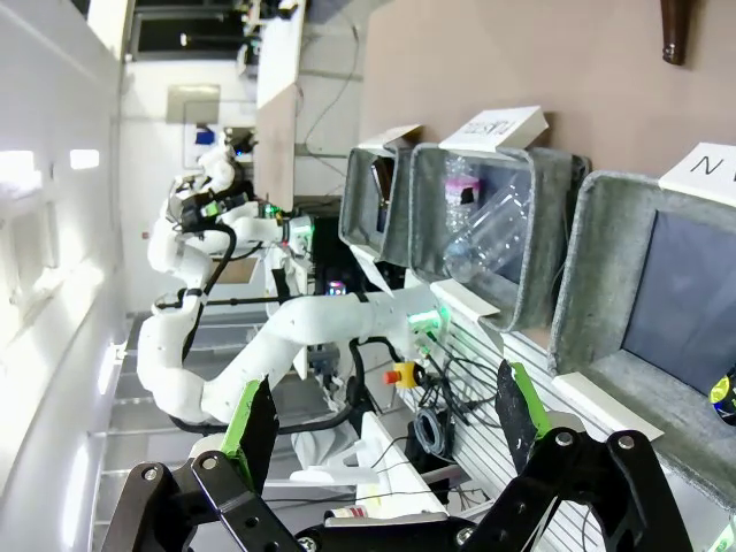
<question>Is point (674, 255) set back farther from the camera than point (404, 220)?</question>
<answer>no</answer>
<question>What's the camera's distance to point (725, 382) in cm? Digits only.</question>
<answer>26.9</answer>
<question>Which of point (500, 217) and point (306, 217) is the camera farther from?</question>
<answer>point (306, 217)</answer>
<question>Is it the case that point (345, 238) is closer to the camera than point (430, 158)?</question>
<answer>no</answer>
